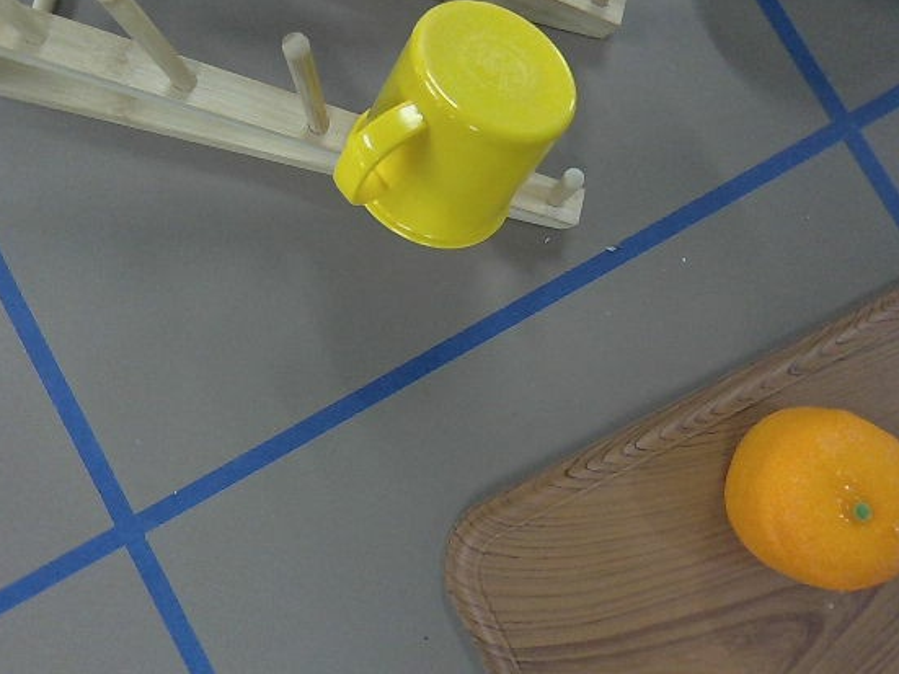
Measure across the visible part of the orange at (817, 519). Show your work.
Actual size ≈ 7.0 cm
Edges: (789, 576), (867, 420)
Apparent size = √((867 - 789)² + (576 - 420)²) = 174 px
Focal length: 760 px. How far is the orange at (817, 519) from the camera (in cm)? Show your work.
Distance from the camera = focal length × actual size / apparent size = 760 × 7.0 / 174 = 30.6 cm
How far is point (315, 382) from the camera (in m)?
0.360
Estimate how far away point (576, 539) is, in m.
0.342
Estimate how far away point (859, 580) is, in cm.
29.2
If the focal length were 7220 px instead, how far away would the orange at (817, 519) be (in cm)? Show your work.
Distance from the camera = focal length × actual size / apparent size = 7220 × 7.0 / 174 = 290.5 cm
